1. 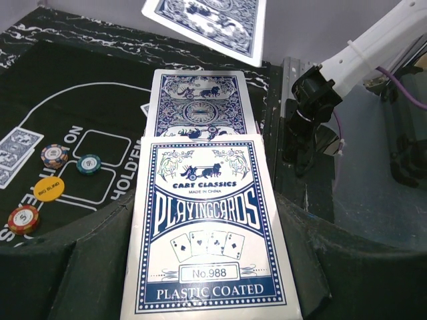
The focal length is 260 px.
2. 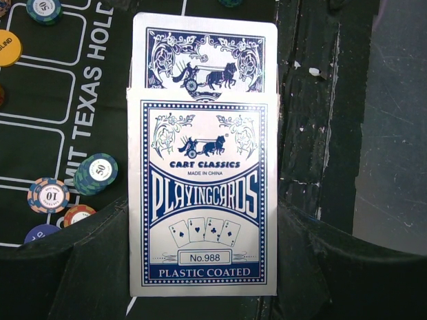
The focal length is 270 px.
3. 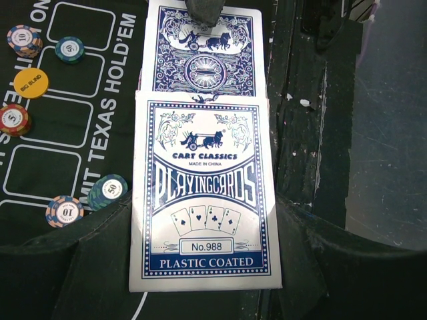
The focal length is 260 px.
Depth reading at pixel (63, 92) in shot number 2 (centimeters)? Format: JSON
{"estimate_cm": 34.3}
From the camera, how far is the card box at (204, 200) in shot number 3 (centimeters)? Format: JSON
{"estimate_cm": 11.3}
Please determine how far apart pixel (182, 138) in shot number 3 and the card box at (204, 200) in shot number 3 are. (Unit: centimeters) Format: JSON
{"estimate_cm": 3.0}
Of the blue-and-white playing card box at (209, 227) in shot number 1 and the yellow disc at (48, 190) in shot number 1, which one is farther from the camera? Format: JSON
{"estimate": "yellow disc"}
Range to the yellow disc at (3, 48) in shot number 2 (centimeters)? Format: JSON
{"estimate_cm": 33.4}
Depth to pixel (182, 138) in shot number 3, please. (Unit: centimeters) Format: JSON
{"estimate_cm": 12.0}
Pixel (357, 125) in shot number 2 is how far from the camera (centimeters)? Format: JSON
{"estimate_cm": 40.7}
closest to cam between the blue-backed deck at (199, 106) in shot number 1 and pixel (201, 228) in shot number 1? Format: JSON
{"estimate": "pixel (201, 228) in shot number 1"}
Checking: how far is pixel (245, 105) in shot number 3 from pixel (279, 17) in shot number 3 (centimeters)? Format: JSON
{"estimate_cm": 41.7}
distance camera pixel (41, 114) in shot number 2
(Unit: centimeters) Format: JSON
{"estimate_cm": 33.6}
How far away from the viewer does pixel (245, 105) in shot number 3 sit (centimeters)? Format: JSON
{"estimate_cm": 12.7}
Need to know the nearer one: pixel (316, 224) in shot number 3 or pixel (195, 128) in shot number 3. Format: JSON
{"estimate": "pixel (316, 224) in shot number 3"}
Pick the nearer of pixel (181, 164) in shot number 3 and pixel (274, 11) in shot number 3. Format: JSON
{"estimate": "pixel (181, 164) in shot number 3"}
